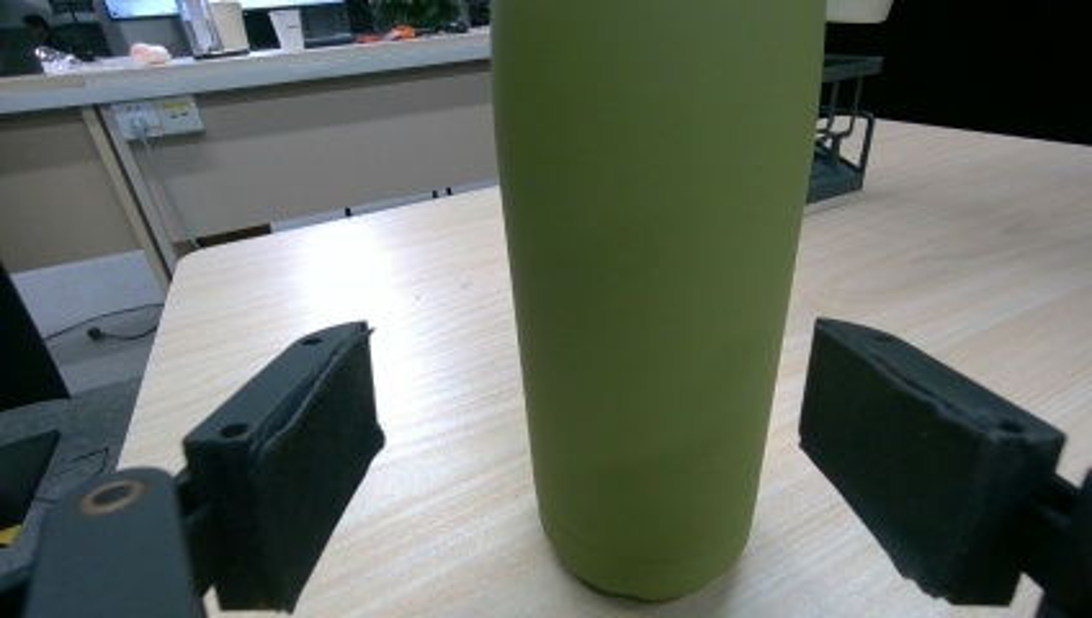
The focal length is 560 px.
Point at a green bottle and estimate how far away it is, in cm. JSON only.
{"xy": [658, 93], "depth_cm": 9.9}
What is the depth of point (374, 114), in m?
1.540
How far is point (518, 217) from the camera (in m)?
0.126
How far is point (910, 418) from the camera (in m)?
0.076
